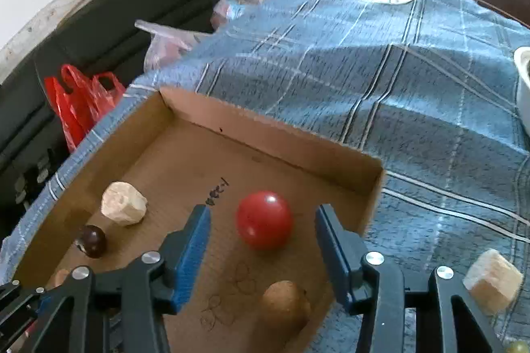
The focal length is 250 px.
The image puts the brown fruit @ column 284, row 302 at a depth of 10.2 centimeters.
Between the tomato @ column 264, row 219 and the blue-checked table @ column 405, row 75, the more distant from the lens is the blue-checked table.
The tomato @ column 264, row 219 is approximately 3.1 centimeters in width.
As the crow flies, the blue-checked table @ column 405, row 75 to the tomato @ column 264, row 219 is 17.7 centimeters.
